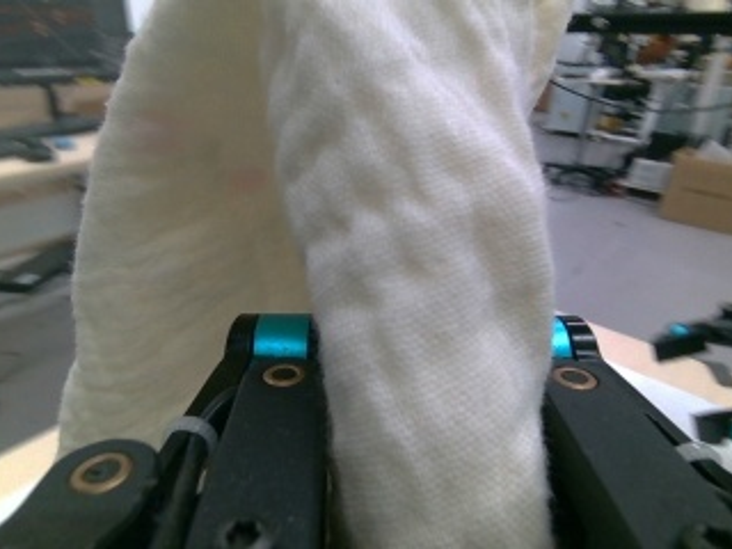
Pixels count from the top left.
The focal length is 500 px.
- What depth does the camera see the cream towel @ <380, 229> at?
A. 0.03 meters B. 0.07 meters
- B.
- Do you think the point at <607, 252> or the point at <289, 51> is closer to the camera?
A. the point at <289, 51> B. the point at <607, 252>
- A.
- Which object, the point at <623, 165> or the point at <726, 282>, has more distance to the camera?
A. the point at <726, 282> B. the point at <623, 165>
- B.
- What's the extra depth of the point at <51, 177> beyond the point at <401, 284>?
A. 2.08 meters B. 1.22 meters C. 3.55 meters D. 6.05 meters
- B.
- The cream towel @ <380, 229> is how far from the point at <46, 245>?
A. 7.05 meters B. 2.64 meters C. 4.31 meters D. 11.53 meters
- B.
